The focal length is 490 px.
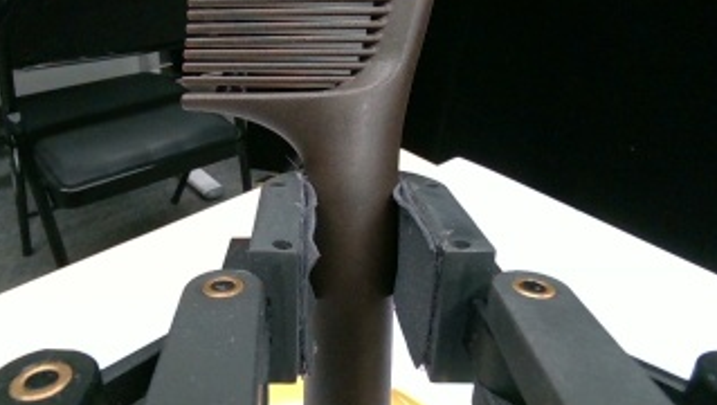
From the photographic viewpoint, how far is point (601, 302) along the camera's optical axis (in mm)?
355

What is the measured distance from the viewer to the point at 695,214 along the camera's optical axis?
33.35 inches

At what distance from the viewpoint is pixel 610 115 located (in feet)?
2.983

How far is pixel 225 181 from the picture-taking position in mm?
1567

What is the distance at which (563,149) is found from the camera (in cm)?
99.2

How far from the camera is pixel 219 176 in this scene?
5.178 ft

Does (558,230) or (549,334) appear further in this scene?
(558,230)

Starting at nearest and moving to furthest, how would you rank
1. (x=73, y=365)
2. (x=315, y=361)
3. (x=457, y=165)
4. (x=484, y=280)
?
(x=73, y=365) → (x=484, y=280) → (x=315, y=361) → (x=457, y=165)

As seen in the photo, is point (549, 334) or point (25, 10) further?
point (25, 10)

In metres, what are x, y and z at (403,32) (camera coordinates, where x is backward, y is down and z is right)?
(-0.099, -0.034, 0.009)

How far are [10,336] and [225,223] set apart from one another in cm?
17.3

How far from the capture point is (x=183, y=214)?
1411 millimetres

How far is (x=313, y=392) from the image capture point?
0.354ft

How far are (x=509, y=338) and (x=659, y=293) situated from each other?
14.39 inches

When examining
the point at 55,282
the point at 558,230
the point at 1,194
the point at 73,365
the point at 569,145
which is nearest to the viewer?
the point at 73,365

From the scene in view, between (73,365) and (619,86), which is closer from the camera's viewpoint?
(73,365)

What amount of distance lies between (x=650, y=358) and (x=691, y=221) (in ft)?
2.158

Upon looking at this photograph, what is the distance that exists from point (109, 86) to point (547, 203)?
97.7 cm

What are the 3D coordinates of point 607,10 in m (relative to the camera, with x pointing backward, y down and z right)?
(-0.870, -0.326, 0.421)

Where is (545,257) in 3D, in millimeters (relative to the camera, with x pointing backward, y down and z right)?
(-390, 43, 143)

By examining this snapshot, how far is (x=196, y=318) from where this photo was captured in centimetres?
6.5

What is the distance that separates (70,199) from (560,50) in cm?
92.3

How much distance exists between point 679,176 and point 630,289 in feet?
1.940
